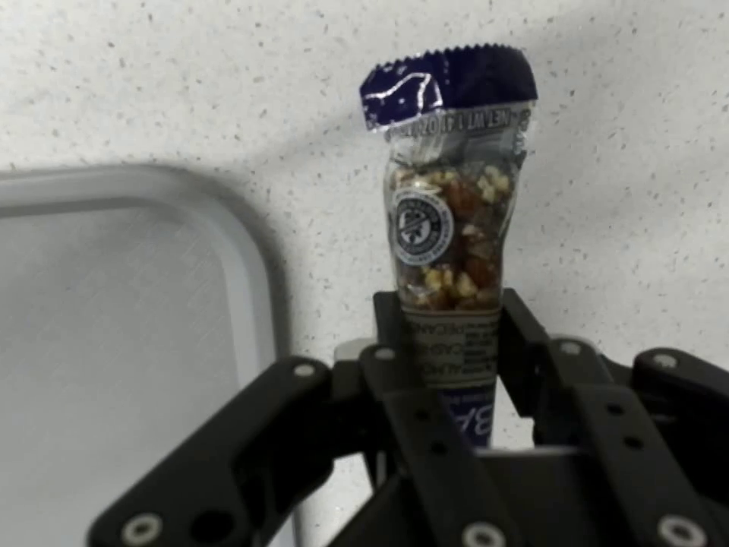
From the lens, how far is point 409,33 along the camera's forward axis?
230 millimetres

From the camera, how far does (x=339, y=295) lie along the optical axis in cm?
27.2

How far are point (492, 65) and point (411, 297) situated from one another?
0.060 meters

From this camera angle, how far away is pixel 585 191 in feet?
0.888

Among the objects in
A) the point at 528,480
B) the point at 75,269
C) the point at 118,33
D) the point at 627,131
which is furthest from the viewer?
the point at 627,131

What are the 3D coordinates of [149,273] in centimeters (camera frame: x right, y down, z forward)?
(-9.8, 0.0, 24.8)

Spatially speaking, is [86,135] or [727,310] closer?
[86,135]

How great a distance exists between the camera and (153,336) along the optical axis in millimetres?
260

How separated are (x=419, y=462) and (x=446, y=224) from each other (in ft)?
0.227

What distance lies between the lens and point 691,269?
0.979 ft

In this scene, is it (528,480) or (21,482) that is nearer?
(528,480)

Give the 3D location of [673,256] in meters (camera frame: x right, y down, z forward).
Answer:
(0.160, -0.009, 0.293)

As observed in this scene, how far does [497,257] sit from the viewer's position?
14.6cm

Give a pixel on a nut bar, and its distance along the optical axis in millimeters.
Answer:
(454, 229), 139 millimeters

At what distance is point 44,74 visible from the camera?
0.211m

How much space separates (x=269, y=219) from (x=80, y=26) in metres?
0.105

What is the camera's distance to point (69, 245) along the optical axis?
23.6 cm

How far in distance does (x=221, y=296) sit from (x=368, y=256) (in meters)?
0.072
